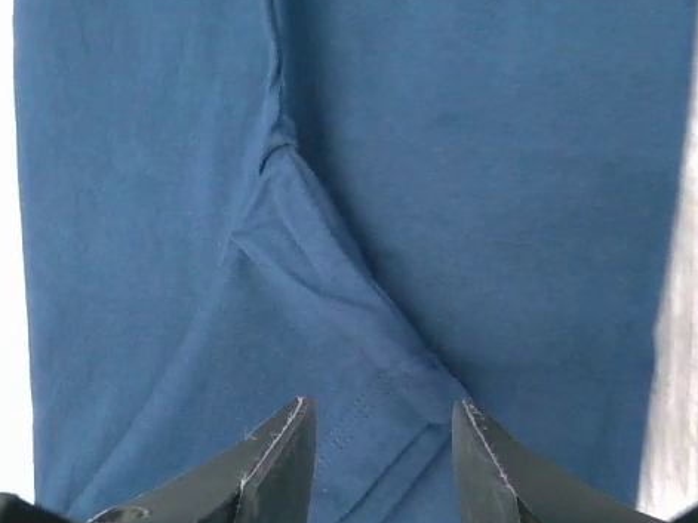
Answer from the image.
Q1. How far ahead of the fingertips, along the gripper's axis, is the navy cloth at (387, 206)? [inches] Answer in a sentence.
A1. I'd say 3.3 inches.

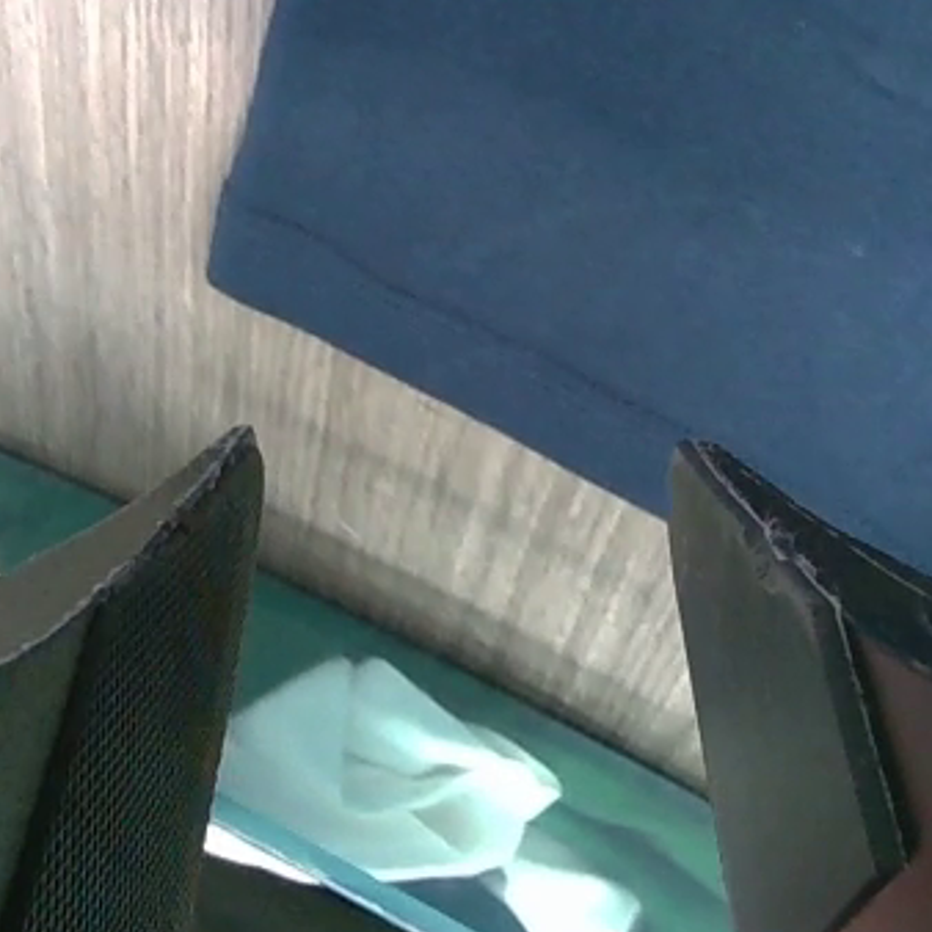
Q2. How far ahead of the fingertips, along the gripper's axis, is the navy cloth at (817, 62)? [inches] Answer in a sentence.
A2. I'd say 1.9 inches.

